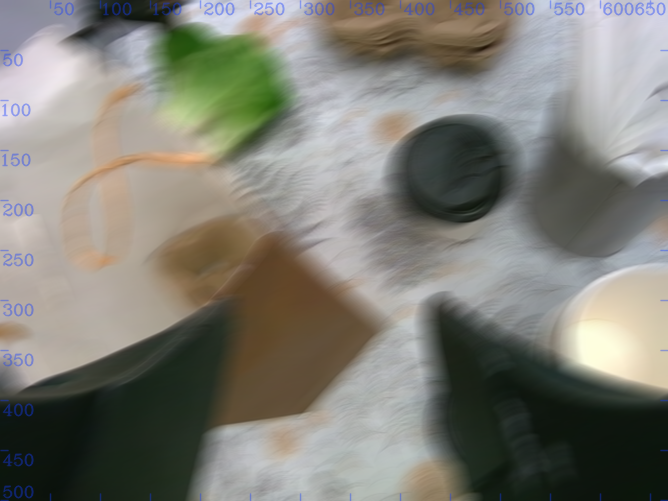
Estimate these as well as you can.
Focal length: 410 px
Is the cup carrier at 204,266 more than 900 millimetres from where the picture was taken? nope
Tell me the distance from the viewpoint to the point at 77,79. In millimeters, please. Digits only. 263
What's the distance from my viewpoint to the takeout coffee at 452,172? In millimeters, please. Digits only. 306
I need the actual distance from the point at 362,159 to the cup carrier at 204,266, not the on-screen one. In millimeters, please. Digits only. 213
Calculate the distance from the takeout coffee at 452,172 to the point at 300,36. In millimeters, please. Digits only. 363
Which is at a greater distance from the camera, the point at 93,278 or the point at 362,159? point at 362,159
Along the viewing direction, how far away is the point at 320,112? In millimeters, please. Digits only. 502
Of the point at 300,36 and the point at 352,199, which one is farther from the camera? point at 300,36
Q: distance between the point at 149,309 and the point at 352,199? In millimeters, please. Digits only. 235
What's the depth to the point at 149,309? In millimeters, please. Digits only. 329
